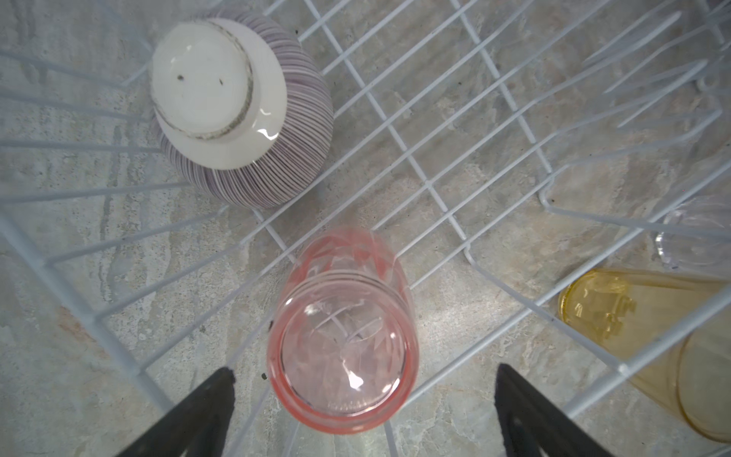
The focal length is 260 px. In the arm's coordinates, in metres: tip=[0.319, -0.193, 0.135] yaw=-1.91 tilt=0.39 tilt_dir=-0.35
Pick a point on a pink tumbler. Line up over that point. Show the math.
Pink tumbler: at (343, 387)
Spot straight below the gripper: (357, 363)
Offset right in the picture: about -0.005 m
Offset up in the picture: about -0.009 m
Picture right, in the arm's axes = (cos(yaw), sin(yaw)) = (cos(-1.91), sin(-1.91)) = (-0.333, -0.943)
Picture up, in the arm's axes = (-sin(yaw), cos(yaw)) = (0.943, -0.333)
Move = offset right * picture right + offset up * picture up = -0.005 * (-0.333, -0.943) + (-0.009) * (0.943, -0.333) = (-0.007, 0.008) m
Target = tip + move = (0.319, -0.193) + (-0.007, 0.008) = (0.312, -0.185) m
Distance to move = sqrt((-0.007)^2 + 0.008^2) = 0.011 m
Lined up already (within 0.02 m)? 0.011 < 0.02, so yes
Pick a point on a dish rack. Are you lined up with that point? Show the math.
Dish rack: at (625, 103)
Spot straight below the gripper: (357, 363)
Offset right in the picture: about 0.220 m
Offset up in the picture: about 0.141 m
Picture right, in the arm's axes = (cos(yaw), sin(yaw)) = (cos(-1.91), sin(-1.91)) = (-0.333, -0.943)
Picture up, in the arm's axes = (-sin(yaw), cos(yaw)) = (0.943, -0.333)
Move = offset right * picture right + offset up * picture up = 0.220 * (-0.333, -0.943) + 0.141 * (0.943, -0.333) = (0.060, -0.254) m
Target = tip + move = (0.319, -0.193) + (0.060, -0.254) = (0.379, -0.447) m
Distance to move = sqrt(0.060^2 + (-0.254)^2) = 0.261 m
Lined up (within 0.02 m)? 0.261 >= 0.02, so no
